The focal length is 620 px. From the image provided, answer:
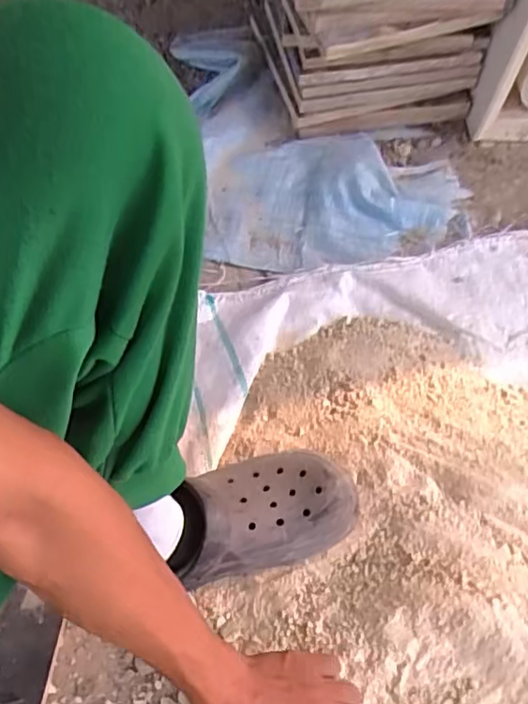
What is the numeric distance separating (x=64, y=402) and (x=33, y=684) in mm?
280

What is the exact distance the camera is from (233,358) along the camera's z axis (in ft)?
2.519

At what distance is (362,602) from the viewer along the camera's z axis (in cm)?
58.6

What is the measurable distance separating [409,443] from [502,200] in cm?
43.4

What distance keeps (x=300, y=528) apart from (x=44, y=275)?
14.70 inches

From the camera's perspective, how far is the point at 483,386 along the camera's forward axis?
770mm

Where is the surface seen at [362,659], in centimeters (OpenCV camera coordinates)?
(9.2, 28.9, 55.4)

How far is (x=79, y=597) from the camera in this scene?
13.35 inches

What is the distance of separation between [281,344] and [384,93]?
0.402m

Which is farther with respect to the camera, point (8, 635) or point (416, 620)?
point (416, 620)

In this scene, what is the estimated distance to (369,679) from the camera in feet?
1.787

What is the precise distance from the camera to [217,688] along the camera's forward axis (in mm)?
417

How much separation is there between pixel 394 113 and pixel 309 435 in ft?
1.727

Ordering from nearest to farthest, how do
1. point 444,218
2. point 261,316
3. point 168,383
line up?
point 168,383 → point 261,316 → point 444,218

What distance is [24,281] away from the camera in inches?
11.59

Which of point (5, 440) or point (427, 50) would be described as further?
point (427, 50)

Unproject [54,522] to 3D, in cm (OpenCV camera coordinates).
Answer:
(-11.0, 9.0, 31.0)

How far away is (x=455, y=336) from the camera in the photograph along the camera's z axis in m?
0.798

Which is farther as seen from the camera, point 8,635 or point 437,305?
point 437,305

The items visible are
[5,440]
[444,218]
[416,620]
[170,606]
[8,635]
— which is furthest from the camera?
[444,218]

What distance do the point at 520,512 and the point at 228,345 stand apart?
0.382 metres

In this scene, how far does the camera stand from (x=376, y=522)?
0.623 metres

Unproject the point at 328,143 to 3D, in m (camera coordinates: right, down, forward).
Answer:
(0.089, -0.290, 0.944)
